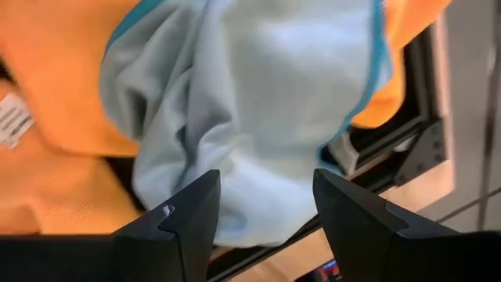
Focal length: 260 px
(1) If a spotlight crossed the photo starting at the left edge, would it light the orange cloth at <409, 14> before or after lighting the centre?
Solution: after
(2) If you stood in front of the camera looking at it, would the orange cloth at <409, 14> be on your right?
Solution: no
